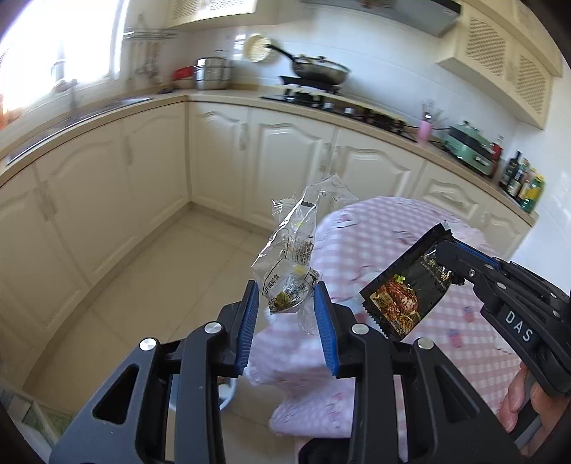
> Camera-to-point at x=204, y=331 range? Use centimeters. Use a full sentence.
Relative to the camera, the point at x=204, y=331 sits at a depth of 7 cm.
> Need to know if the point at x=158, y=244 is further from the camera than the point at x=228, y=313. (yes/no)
yes
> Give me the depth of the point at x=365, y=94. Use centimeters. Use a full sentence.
The z-distance from the camera to the point at x=365, y=94 is 113 cm.
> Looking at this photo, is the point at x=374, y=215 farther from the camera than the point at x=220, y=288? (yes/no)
no
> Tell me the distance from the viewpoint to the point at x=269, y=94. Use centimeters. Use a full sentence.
The point at x=269, y=94 has a depth from the camera of 112 cm.
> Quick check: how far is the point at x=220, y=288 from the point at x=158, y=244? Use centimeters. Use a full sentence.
From the point at x=220, y=288 to the point at x=158, y=244 it is 50 cm.
